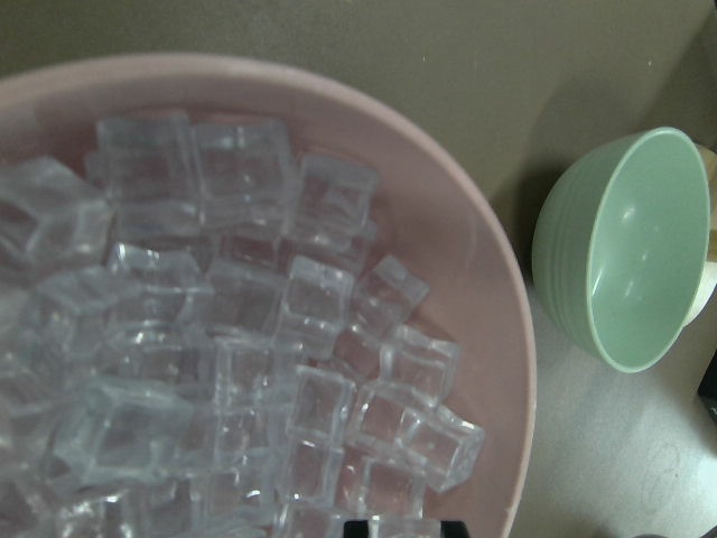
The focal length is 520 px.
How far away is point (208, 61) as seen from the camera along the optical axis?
0.094 meters

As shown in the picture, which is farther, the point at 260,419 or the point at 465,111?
the point at 465,111

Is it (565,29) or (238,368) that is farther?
(565,29)

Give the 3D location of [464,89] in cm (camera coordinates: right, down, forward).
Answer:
(5.3, -9.1, 26.3)

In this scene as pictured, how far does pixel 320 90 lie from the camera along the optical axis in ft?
0.355

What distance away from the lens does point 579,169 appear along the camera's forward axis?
0.273 metres

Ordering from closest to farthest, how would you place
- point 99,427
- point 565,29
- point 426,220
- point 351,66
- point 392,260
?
point 99,427
point 426,220
point 392,260
point 351,66
point 565,29

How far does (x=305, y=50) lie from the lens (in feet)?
0.692

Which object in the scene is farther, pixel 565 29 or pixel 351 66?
pixel 565 29

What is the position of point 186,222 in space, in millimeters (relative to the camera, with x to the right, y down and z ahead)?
(-44, -11, 130)

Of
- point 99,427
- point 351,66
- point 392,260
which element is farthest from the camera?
point 351,66

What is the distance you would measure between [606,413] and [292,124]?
0.370 metres

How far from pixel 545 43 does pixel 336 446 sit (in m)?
0.245

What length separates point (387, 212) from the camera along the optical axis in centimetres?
16.5

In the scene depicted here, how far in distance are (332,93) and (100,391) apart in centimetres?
9.1

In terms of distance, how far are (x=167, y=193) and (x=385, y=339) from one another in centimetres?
9.4

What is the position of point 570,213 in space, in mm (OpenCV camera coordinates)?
(106, -27, 261)

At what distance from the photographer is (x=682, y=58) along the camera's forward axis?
0.378 metres

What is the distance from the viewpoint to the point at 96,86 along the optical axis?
88 millimetres

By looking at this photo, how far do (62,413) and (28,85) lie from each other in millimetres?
82

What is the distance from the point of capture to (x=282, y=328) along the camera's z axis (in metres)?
0.166

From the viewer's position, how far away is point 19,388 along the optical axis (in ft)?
0.380

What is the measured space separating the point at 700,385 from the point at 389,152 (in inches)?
19.63
